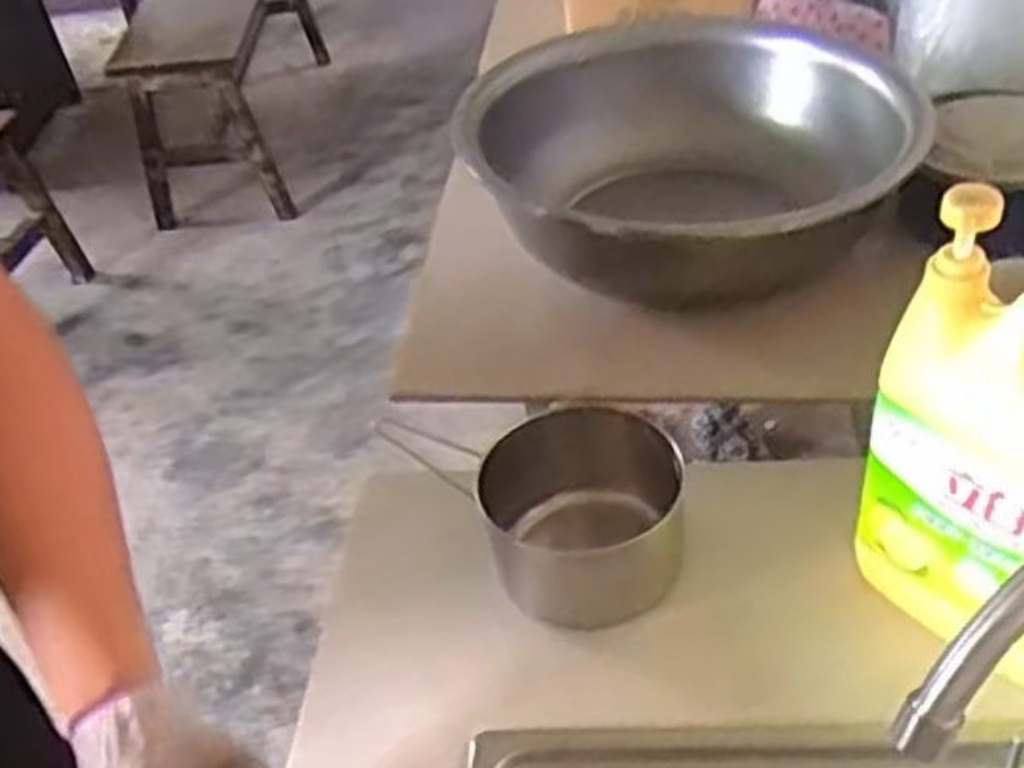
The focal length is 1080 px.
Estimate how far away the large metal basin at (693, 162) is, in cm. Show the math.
Endpoints: (454, 150), (930, 150)
Physical span ≈ 42.0 cm
Span in the image = 930 − 454 = 476 px
Depth = focal length × physical span ÷ span in the image = 1080 × 42.0 ÷ 476 = 95.3 cm
